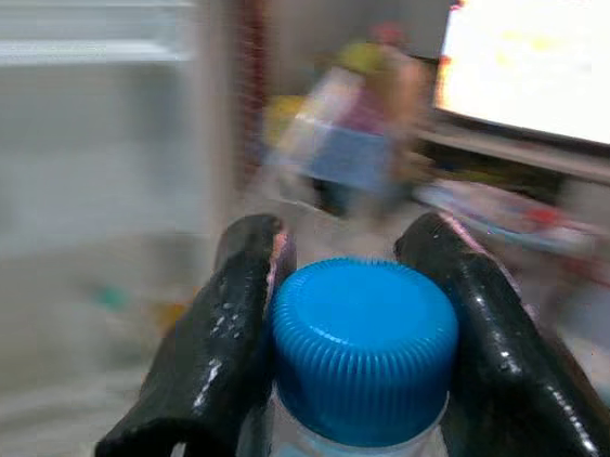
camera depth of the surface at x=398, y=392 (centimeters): 6
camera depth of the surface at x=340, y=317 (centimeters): 7
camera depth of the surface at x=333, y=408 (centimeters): 7
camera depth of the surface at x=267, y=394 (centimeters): 7
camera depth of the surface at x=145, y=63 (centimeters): 44
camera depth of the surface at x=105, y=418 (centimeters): 64
